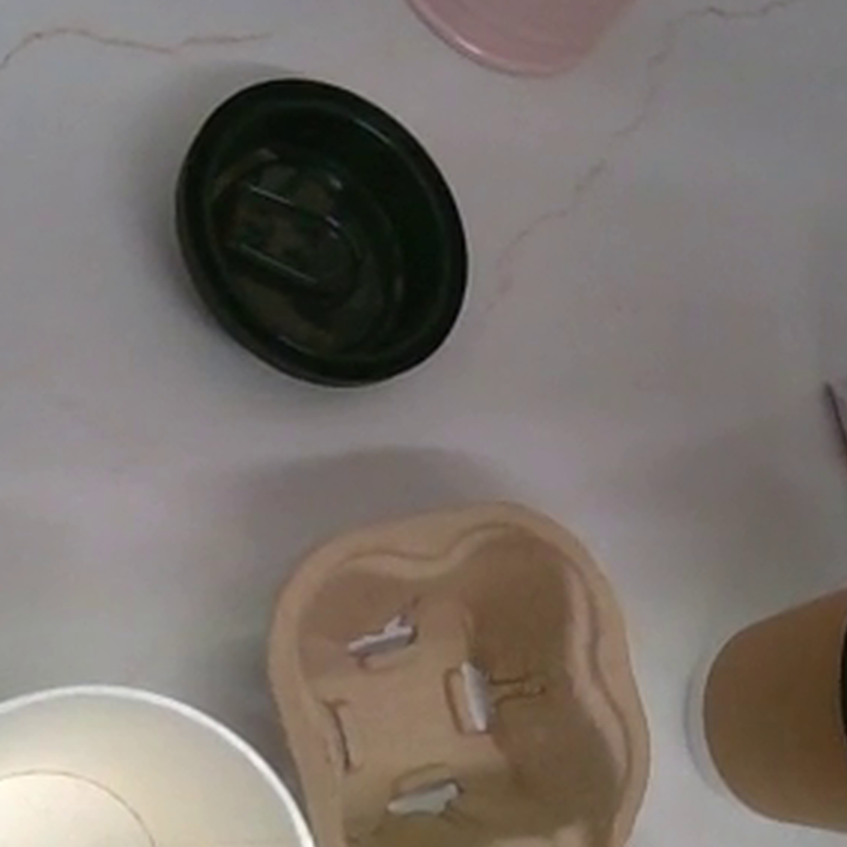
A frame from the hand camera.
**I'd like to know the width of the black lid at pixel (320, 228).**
8.8 centimetres

